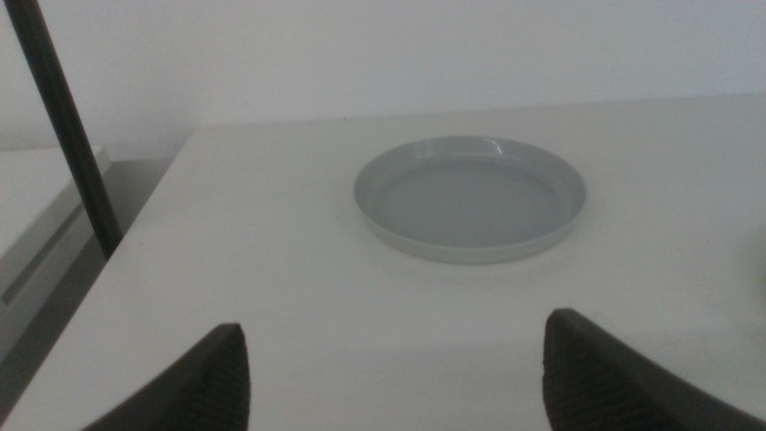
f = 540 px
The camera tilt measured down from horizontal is 32°.
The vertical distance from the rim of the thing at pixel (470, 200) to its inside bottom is 1.6 cm.
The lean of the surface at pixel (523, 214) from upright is 90°.
